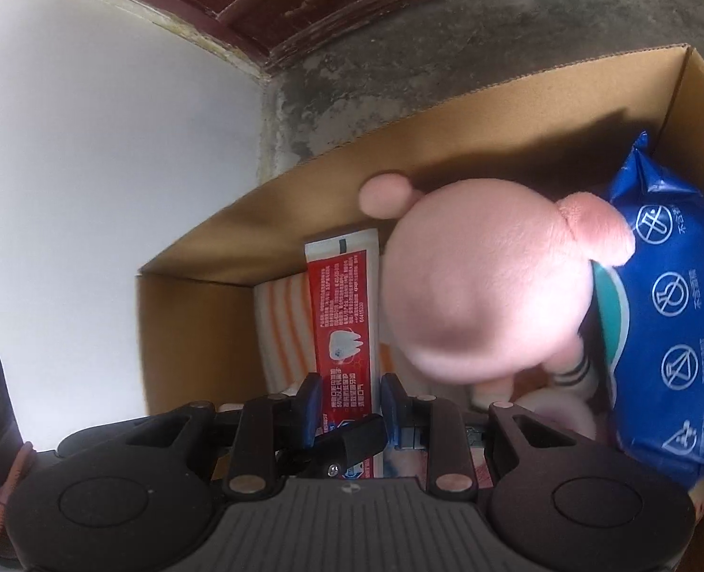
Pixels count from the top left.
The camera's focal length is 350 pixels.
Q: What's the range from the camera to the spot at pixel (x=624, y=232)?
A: approximately 88 mm
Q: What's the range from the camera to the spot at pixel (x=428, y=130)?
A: approximately 113 mm
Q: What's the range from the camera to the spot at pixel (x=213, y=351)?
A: approximately 238 mm
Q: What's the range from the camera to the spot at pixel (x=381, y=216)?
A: approximately 154 mm
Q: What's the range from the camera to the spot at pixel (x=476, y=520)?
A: approximately 45 mm
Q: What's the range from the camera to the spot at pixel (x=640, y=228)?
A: approximately 91 mm
